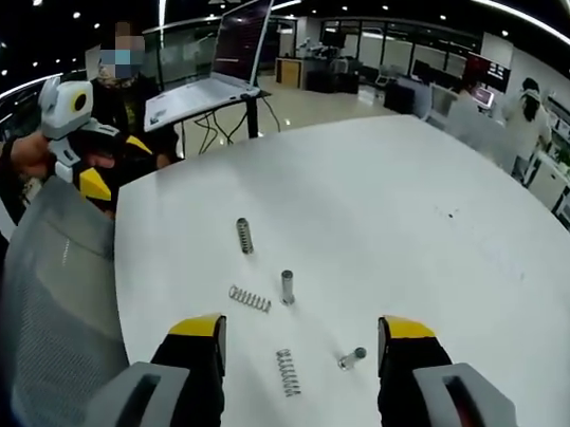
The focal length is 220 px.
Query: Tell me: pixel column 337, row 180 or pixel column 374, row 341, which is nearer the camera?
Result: pixel column 374, row 341
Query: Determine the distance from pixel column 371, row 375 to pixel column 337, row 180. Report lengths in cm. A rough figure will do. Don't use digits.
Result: thirty-six centimetres
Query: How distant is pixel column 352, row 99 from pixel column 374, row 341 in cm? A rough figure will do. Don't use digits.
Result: four hundred seventy-six centimetres
